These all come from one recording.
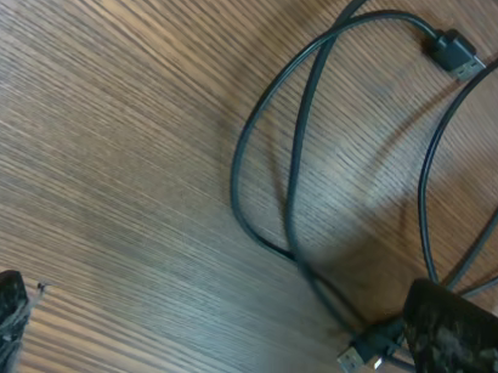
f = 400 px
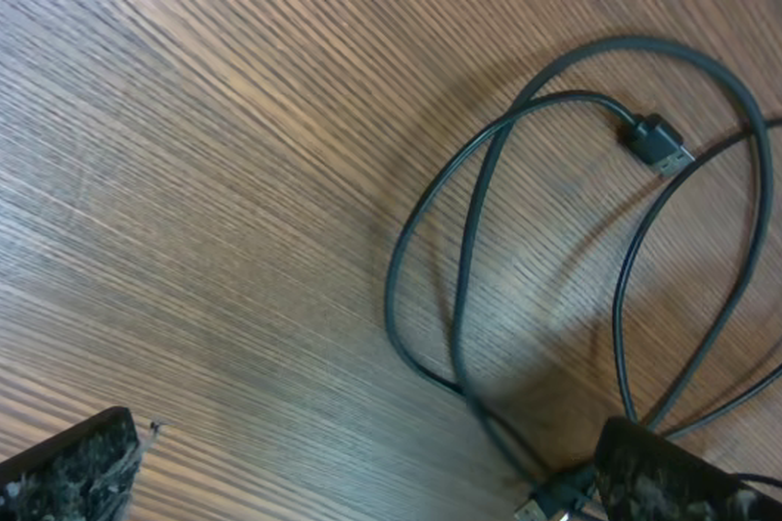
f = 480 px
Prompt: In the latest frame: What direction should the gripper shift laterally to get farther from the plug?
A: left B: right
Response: A

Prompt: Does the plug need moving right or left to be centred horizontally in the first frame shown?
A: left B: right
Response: A

